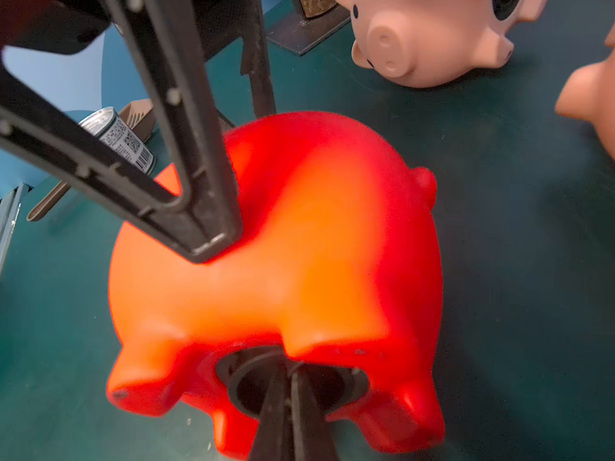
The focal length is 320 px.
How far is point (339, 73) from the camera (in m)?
0.31
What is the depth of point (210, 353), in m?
0.09
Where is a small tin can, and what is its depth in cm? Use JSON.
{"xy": [100, 118], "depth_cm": 34.4}
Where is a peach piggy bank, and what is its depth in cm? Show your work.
Location: (435, 1)
Endpoints: (352, 15), (539, 15)
Apparent size = 539 − 352 = 187 px
True size ≈ 11.7 cm
Depth = focal length × true size ÷ apparent size = 320 × 11.7 ÷ 187 = 20.0 cm
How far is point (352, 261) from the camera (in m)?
0.08
